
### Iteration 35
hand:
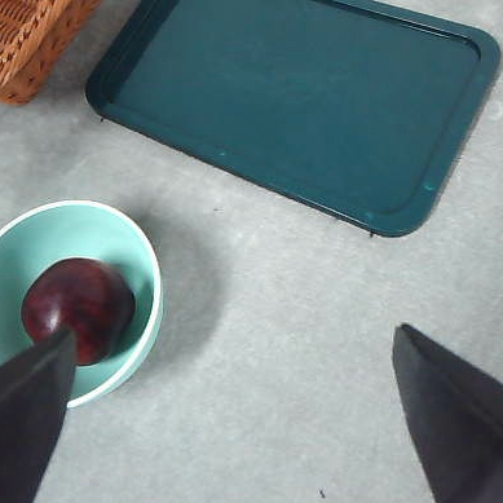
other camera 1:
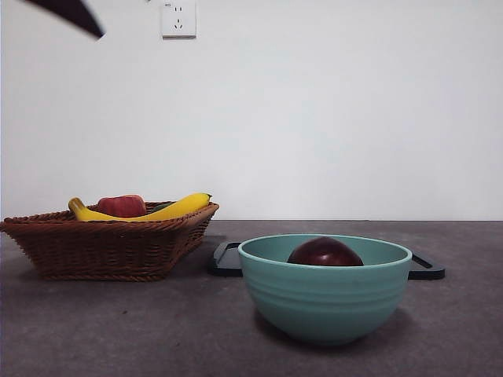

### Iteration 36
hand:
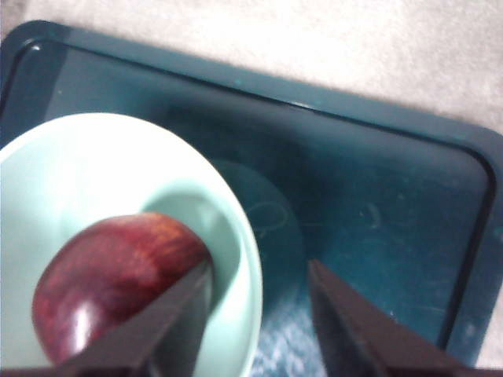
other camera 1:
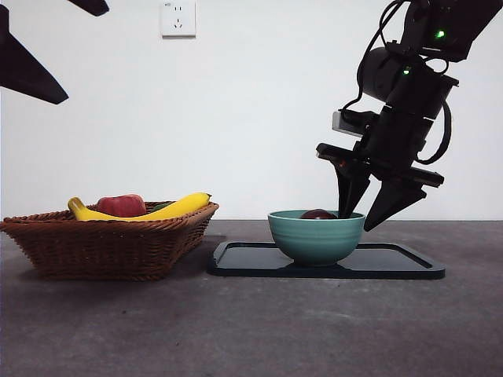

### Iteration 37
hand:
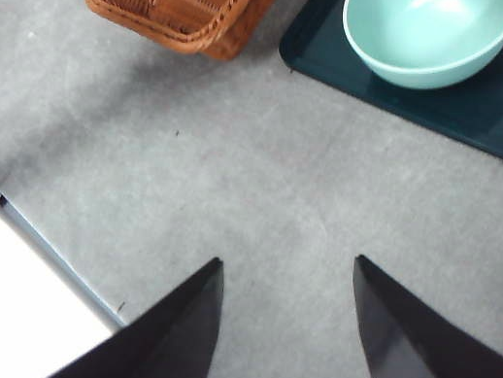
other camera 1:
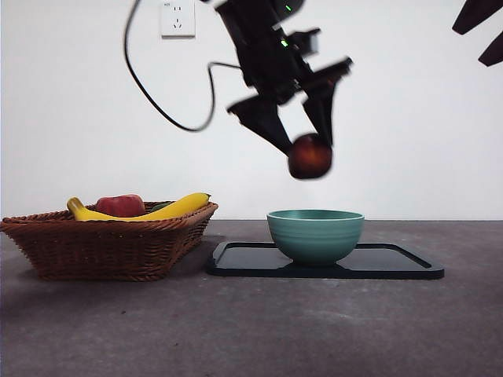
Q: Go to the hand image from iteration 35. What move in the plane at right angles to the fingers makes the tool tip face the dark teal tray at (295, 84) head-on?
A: The move is 44 mm right and 2 mm up.
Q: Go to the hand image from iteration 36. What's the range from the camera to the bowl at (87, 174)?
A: Somewhere near 147 mm.
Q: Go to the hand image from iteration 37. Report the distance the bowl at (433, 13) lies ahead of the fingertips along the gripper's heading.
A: About 273 mm along the axis.
